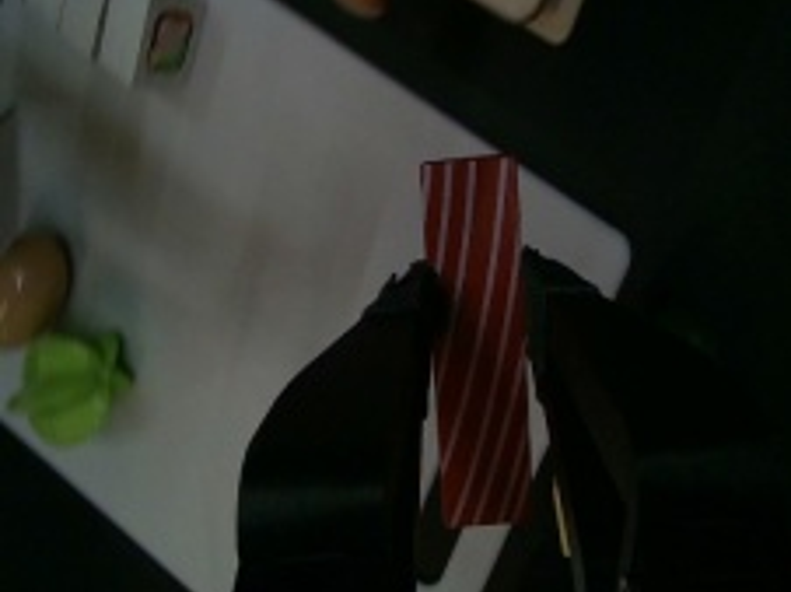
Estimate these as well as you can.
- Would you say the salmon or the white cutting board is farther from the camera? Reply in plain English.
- The white cutting board, I'd say.
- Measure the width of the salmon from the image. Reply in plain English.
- I'd estimate 1.9 cm.
